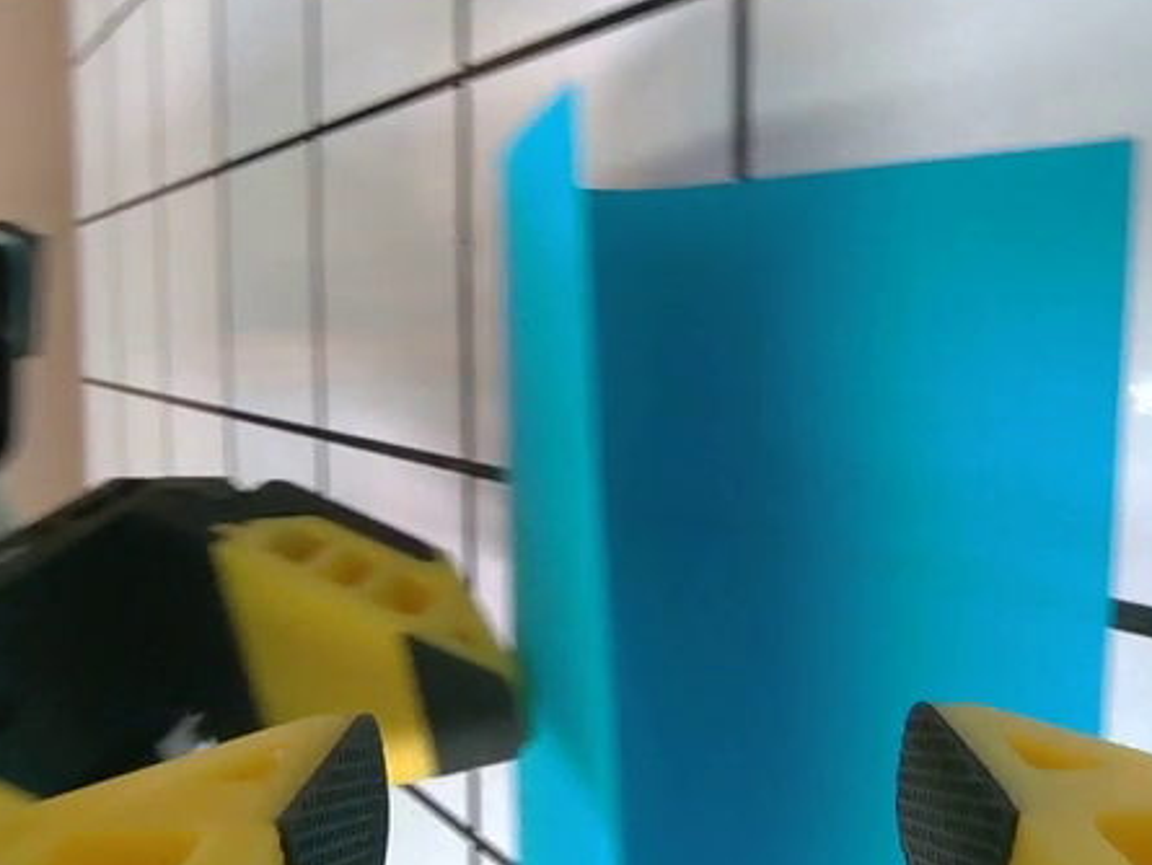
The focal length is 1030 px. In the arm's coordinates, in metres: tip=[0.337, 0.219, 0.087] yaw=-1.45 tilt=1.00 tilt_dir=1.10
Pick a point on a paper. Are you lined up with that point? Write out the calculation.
Paper: pixel (855, 532)
Going straight down, the gripper lands at: (1075, 642)
Gap right in the picture ≈ -0.037 m
Gap up in the picture ≈ 0.012 m
Picture right, in the arm's axes = (cos(yaw), sin(yaw)) = (cos(-1.45), sin(-1.45)) = (0.121, -0.993)
Picture up, in the arm's axes = (-sin(yaw), cos(yaw)) = (0.993, 0.121)
Move = gap right × picture right + gap up × picture up = -0.037 × (0.121, -0.993) + 0.012 × (0.993, 0.121) = (0.007, 0.038) m
Target = tip + move = (0.337, 0.219) + (0.007, 0.038) = (0.344, 0.257) m
Length of the move = √(0.007² + 0.038²) = 0.039 m
Lined up (within 0.02 m)? 0.039 ≥ 0.02, so no
